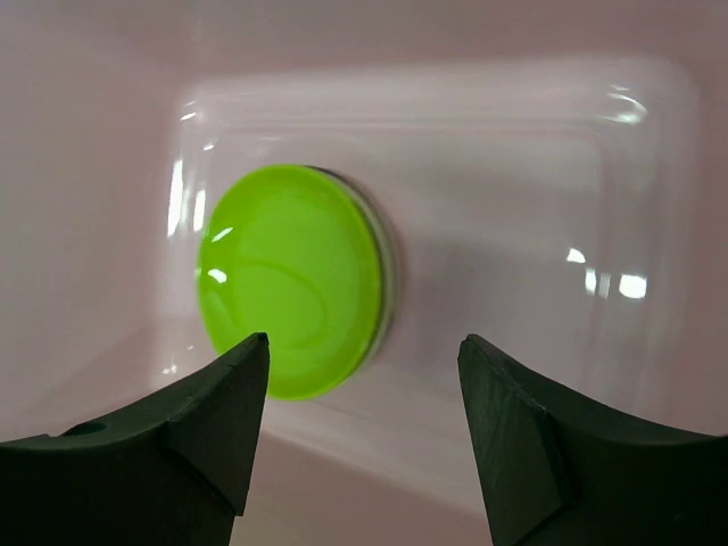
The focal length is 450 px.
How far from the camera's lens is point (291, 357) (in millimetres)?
299

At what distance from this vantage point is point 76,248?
1.105 ft

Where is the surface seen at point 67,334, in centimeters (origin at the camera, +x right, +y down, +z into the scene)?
(-22.7, 4.2, 33.1)

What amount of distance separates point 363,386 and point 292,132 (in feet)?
0.618

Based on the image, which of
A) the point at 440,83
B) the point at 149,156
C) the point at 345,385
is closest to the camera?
the point at 440,83

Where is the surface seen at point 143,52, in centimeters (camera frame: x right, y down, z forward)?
(-16.1, -15.9, 31.2)

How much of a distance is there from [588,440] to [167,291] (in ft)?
1.291

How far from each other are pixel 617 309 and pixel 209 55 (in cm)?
32.4

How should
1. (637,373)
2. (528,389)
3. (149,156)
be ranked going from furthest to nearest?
1. (149,156)
2. (637,373)
3. (528,389)

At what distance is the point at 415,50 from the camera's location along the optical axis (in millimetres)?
274

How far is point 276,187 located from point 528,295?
0.172 m

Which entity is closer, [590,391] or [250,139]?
[590,391]

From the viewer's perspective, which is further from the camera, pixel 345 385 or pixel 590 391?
pixel 345 385

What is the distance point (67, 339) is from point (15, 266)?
6.2cm

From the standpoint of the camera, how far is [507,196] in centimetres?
25.9

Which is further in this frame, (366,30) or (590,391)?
(366,30)

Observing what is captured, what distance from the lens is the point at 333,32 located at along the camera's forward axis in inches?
11.34

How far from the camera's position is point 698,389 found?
0.725 ft

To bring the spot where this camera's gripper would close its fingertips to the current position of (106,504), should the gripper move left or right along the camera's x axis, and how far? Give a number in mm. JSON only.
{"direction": "left", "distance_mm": 31}

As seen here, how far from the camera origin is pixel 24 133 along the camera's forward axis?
0.960 ft

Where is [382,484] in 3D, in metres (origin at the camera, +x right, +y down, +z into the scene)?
(0.007, 0.134, 0.290)

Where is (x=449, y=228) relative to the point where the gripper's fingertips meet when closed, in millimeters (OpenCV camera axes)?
(50, -53, 127)

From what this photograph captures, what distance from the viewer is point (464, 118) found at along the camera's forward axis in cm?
26.8

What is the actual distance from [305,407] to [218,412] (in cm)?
24.4

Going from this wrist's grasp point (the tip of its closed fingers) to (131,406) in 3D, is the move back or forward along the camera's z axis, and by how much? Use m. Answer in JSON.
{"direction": "back", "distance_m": 0.065}

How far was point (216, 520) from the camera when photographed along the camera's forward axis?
0.097 meters

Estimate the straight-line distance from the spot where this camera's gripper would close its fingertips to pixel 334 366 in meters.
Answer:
0.138
